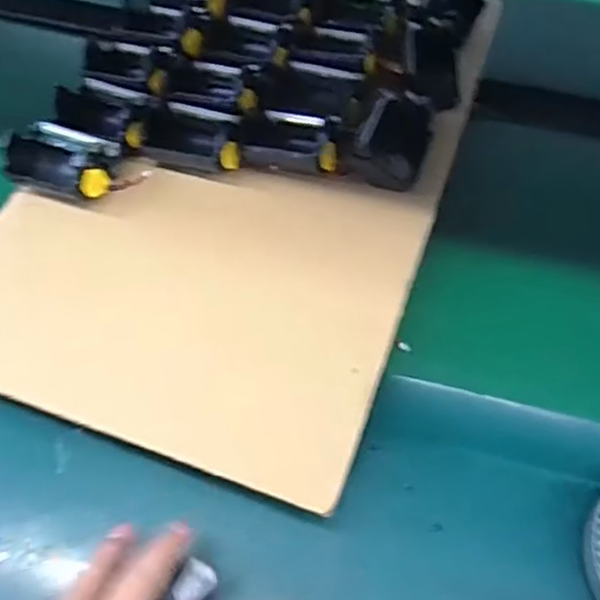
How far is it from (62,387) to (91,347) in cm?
3.3

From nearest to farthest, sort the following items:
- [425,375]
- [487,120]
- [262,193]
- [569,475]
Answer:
[569,475]
[262,193]
[425,375]
[487,120]

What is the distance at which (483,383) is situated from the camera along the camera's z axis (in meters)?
0.566

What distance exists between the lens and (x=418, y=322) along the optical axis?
0.578m

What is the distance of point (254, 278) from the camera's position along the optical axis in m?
0.472

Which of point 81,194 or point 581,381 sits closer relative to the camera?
point 81,194

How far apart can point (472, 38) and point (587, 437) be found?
0.352 meters

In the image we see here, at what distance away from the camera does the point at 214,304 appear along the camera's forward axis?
18.49 inches

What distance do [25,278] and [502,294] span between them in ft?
1.317

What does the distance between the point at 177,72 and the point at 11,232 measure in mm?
187

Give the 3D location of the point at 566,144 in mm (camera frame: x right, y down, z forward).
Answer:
(250, -146, 609)

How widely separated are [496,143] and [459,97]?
3.82 inches

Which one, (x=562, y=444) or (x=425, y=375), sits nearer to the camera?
(x=562, y=444)

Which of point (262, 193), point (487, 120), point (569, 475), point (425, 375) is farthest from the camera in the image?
point (487, 120)

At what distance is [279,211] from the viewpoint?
0.485 meters

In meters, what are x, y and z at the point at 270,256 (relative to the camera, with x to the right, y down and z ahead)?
(-0.021, -0.032, 0.475)

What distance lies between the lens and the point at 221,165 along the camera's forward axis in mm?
482

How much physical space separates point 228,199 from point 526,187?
0.955 feet

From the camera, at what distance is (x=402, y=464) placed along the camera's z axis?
435mm

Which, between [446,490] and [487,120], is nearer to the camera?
[446,490]

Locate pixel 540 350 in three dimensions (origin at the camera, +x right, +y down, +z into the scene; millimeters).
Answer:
(214, 45, 578)

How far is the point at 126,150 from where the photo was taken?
19.27 inches

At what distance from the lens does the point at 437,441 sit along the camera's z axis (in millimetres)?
438
